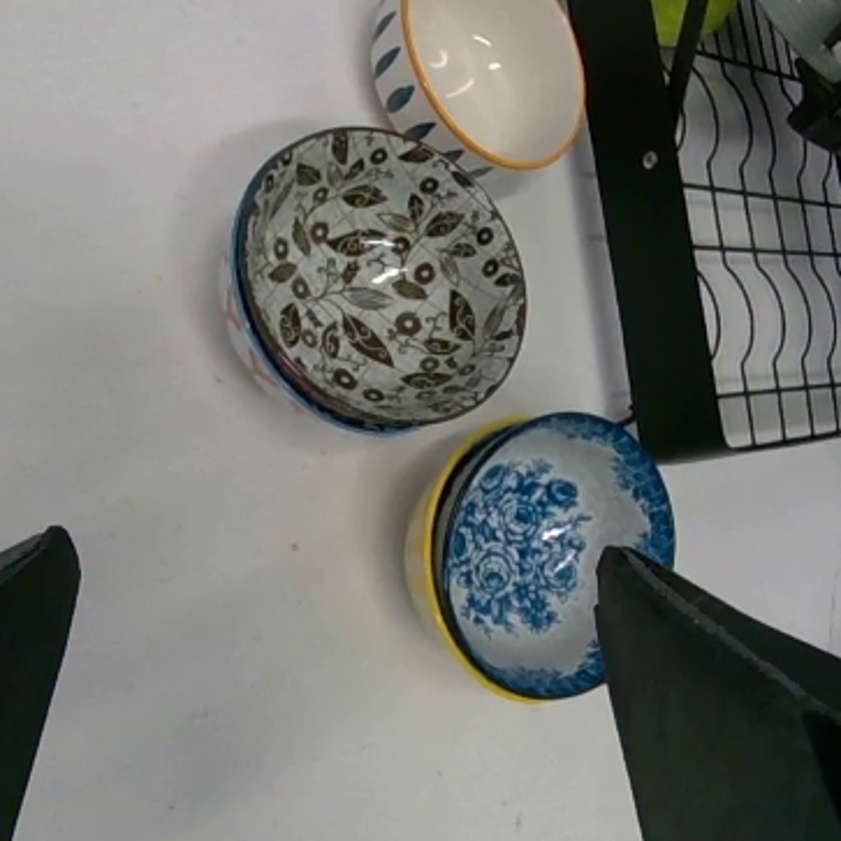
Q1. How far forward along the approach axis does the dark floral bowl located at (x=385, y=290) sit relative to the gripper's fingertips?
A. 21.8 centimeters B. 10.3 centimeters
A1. A.

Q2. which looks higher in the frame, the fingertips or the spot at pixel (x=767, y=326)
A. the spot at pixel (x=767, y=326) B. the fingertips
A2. A.

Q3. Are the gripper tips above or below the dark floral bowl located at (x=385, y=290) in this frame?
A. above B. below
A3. B.

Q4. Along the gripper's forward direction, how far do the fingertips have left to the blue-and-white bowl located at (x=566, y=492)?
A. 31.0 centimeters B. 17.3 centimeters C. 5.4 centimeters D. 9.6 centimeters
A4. B.

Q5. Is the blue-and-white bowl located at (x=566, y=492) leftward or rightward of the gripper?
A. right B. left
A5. A.

